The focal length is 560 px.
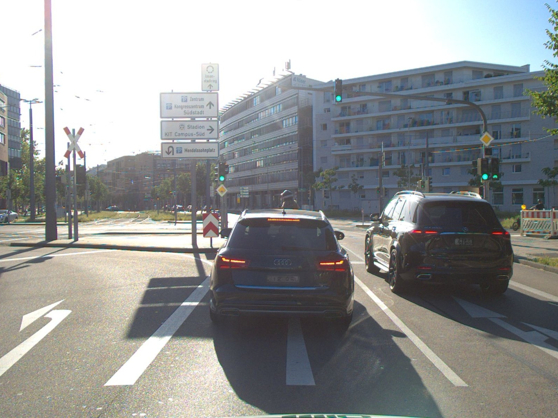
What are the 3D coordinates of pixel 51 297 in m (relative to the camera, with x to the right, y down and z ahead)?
(-3.99, 1.48, 10.02)

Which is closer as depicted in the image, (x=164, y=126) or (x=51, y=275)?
(x=51, y=275)

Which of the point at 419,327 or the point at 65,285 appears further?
the point at 65,285

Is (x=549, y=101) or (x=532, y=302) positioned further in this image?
(x=549, y=101)

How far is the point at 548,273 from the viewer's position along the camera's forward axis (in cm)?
1265

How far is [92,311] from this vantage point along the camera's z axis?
27.5 ft

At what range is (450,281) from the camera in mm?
9258

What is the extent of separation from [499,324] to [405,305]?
166cm

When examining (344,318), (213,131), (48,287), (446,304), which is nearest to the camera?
(344,318)

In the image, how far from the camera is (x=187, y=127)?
63.3ft

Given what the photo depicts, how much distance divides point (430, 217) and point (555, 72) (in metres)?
5.42

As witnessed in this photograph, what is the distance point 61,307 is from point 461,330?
6.11m

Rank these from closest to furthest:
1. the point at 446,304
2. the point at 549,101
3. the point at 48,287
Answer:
the point at 446,304 → the point at 48,287 → the point at 549,101

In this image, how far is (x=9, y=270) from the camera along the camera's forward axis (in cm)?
1413

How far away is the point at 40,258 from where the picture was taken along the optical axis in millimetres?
17350

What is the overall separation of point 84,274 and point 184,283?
10.5ft

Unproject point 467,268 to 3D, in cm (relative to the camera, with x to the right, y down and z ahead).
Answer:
(306, 91, 908)

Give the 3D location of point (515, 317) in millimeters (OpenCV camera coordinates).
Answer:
(3358, 1464, 7890)

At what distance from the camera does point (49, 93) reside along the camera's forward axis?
24.5 m

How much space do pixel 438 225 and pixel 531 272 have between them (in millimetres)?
4918

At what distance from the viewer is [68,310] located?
8.56 m

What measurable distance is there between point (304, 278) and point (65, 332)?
3149mm

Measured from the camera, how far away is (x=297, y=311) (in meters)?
6.45
